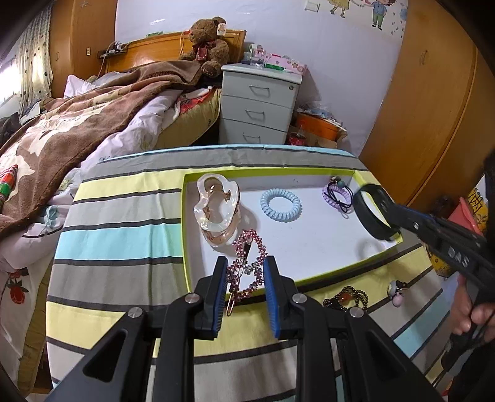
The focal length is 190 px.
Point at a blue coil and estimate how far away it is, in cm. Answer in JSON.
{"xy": [281, 216], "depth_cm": 22.9}
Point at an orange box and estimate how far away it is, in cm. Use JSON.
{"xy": [313, 124], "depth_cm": 105.6}
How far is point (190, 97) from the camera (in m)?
0.79
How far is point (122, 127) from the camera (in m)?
0.47
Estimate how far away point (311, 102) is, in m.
1.10
